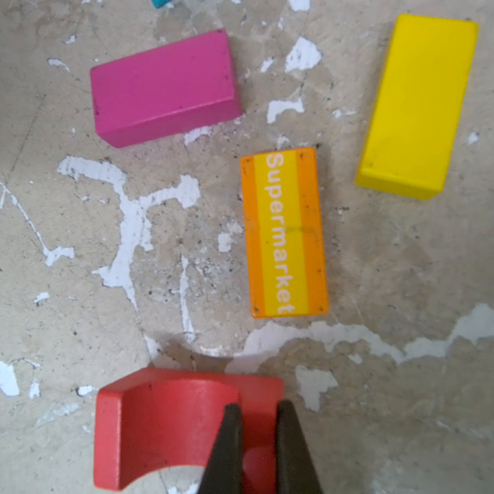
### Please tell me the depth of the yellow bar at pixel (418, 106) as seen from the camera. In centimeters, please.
10.2cm

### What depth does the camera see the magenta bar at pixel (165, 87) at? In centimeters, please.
11.7cm

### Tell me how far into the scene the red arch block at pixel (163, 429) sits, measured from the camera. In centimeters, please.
10.3cm

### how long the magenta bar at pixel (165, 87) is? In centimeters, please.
6.1cm

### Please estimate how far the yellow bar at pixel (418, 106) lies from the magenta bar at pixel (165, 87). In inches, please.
3.7in

